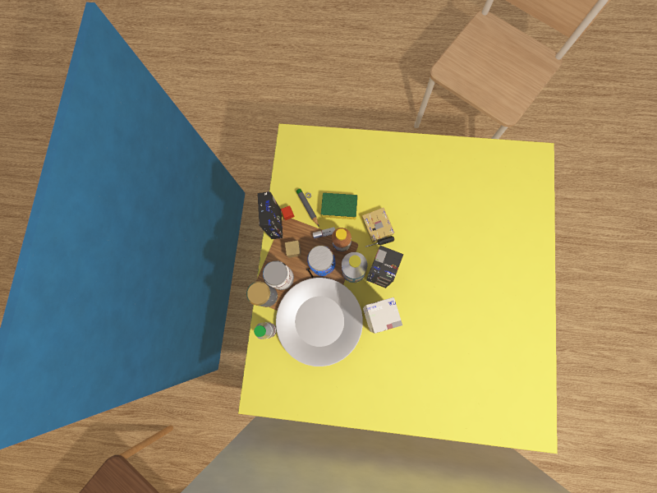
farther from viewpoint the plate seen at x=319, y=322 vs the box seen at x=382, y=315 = the plate
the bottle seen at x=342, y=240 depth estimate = 1060 millimeters
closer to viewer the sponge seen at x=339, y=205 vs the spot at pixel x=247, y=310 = the sponge seen at x=339, y=205
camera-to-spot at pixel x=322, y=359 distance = 1096 millimeters
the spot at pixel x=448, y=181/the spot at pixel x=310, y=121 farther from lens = the spot at pixel x=310, y=121
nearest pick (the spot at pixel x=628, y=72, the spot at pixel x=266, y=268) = the spot at pixel x=266, y=268
